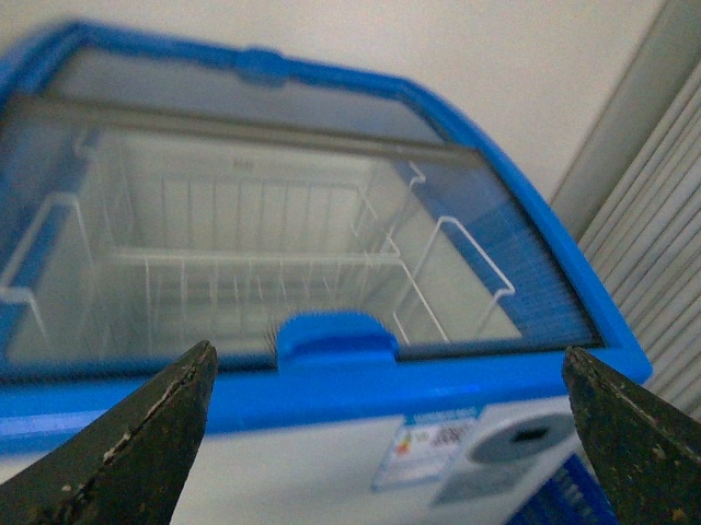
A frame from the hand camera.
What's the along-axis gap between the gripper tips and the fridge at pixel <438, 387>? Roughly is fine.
Approximately 0.13 m.

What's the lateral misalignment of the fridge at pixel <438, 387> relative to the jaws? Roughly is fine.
About 0.05 m to the right, I think.

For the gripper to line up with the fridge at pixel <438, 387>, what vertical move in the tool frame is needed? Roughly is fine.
About 0.14 m down.

